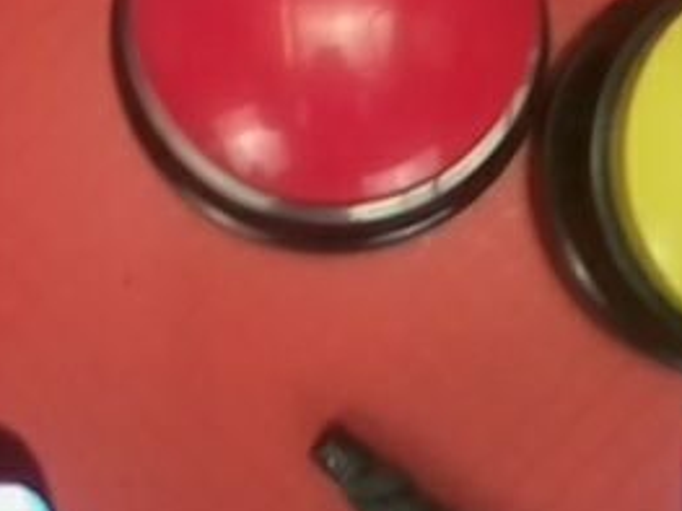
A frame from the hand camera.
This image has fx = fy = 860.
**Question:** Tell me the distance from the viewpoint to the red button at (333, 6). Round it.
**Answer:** Around 14 cm

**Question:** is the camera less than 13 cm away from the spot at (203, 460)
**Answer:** No

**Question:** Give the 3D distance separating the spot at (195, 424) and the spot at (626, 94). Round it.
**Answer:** Around 11 cm

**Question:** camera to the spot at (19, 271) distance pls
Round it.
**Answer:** Around 18 cm

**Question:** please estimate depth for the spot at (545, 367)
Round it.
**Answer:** Around 18 cm

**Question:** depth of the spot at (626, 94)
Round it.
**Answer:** Around 15 cm

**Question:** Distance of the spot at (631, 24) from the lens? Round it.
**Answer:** Around 16 cm

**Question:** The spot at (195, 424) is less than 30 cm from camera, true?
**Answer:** Yes

